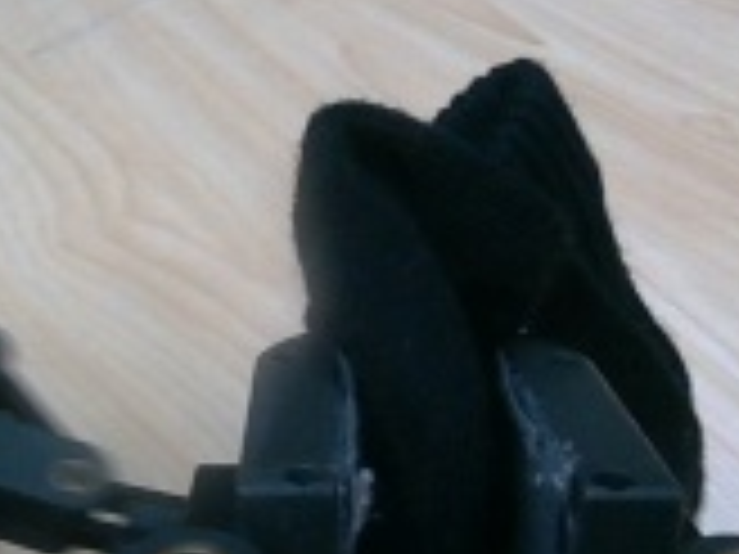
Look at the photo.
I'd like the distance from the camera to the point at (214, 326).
29.8 centimetres
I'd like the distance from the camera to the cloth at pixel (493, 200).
9.5 centimetres
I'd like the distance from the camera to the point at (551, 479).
7.8 centimetres
